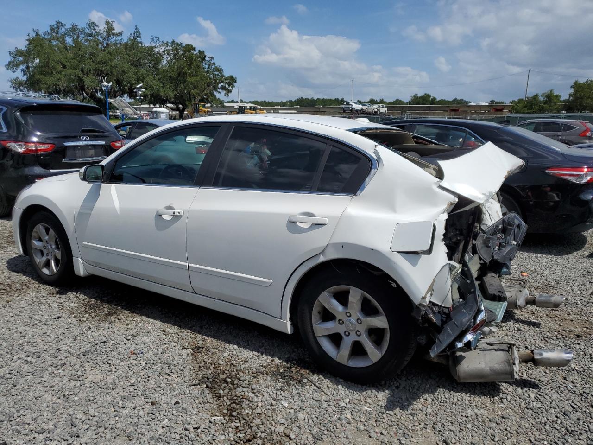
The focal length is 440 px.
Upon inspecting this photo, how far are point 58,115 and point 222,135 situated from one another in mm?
4836

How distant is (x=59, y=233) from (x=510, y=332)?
404cm

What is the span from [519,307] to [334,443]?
205 cm

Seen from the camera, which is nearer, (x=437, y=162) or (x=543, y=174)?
(x=437, y=162)

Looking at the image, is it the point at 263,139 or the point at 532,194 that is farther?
the point at 532,194

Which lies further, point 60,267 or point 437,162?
point 60,267

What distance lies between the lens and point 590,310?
3928 millimetres

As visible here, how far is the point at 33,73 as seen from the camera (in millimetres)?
44875

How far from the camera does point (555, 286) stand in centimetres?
450

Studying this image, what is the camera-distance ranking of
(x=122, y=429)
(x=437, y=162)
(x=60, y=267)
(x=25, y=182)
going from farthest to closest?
(x=25, y=182)
(x=60, y=267)
(x=437, y=162)
(x=122, y=429)

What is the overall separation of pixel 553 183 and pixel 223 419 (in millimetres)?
4680

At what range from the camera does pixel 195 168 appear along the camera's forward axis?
3.41 m

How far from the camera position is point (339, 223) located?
267cm

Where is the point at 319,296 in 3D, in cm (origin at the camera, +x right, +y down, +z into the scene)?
(15, 47, 280)

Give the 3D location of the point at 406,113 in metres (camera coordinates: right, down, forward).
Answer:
(11.96, -11.86, 48.22)

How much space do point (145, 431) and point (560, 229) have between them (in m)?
5.08

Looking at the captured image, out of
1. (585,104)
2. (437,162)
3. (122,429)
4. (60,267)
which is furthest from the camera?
(585,104)

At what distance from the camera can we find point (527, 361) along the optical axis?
9.11 ft

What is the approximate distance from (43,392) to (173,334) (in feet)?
3.15

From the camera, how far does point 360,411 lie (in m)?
2.60

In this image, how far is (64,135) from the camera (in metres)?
6.74

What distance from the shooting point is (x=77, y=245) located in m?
4.00

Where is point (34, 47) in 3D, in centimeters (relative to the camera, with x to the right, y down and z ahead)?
(-2604, -1738, 4409)
